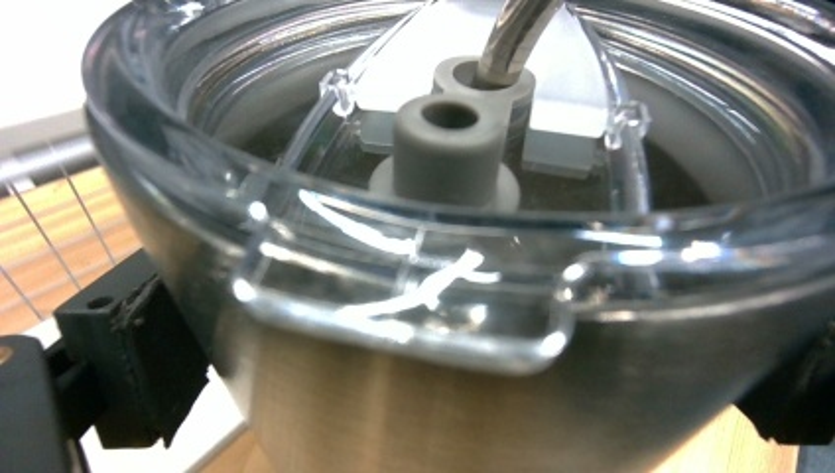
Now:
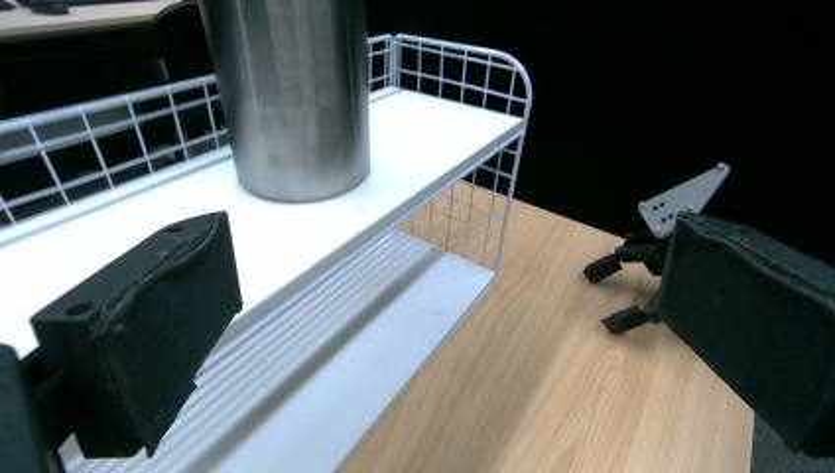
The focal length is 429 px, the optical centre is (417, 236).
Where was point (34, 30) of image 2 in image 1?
out of view
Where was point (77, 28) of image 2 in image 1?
out of view
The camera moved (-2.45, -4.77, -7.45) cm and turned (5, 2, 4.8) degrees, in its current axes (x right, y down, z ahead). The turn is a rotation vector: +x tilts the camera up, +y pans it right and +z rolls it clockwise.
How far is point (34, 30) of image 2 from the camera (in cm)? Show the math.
Match in image 1: out of view, so can't triangulate
Estimated depth ~ 114.8 cm
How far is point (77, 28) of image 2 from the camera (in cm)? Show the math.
Match in image 1: out of view, so can't triangulate
Estimated depth ~ 121.1 cm
